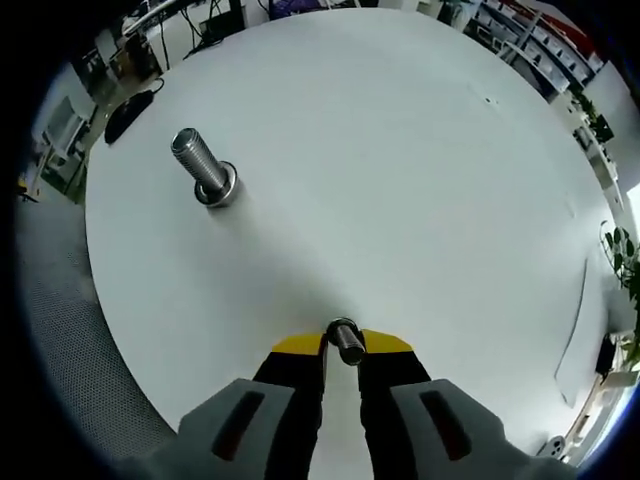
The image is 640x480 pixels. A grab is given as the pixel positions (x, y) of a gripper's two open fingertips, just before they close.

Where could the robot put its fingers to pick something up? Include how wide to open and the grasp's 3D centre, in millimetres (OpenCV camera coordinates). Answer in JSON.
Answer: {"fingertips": [[182, 190], [229, 148]], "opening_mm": 42, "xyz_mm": [-83, -46, 114]}

